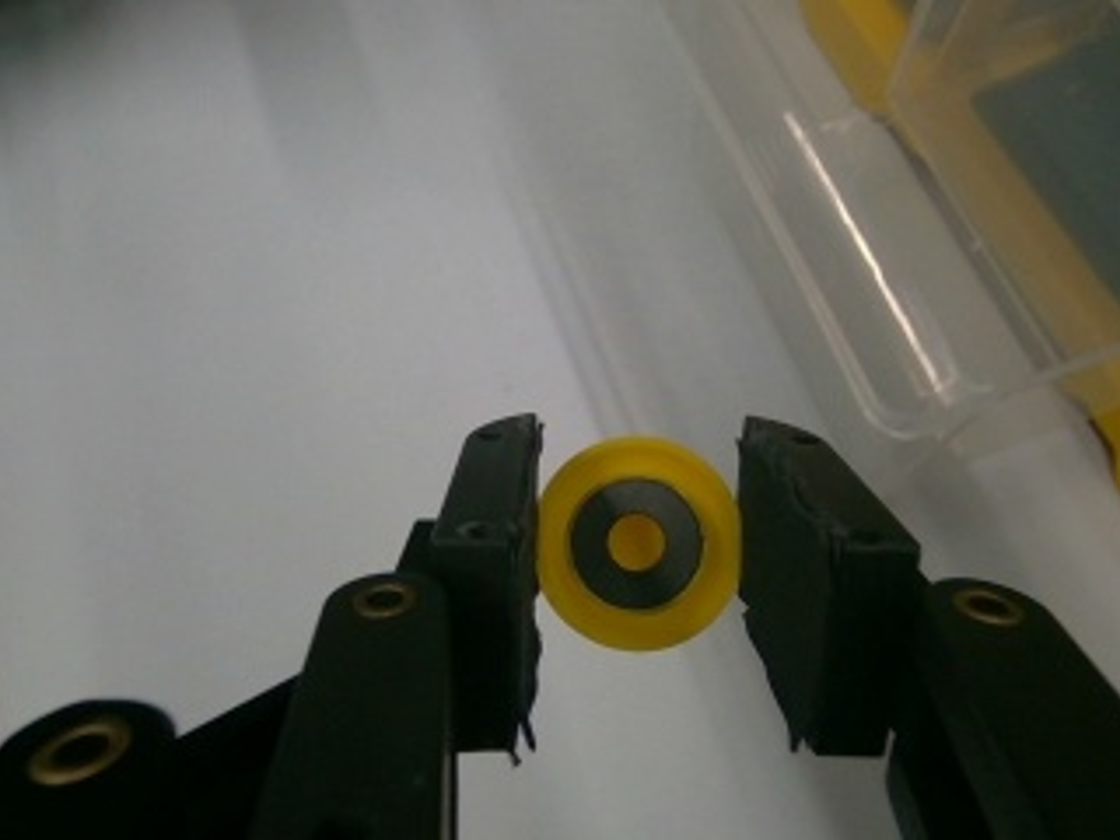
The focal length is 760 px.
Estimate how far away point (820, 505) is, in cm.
7.4
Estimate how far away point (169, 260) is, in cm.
26.6
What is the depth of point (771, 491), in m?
0.08
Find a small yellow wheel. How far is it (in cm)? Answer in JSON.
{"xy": [638, 512], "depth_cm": 8.6}
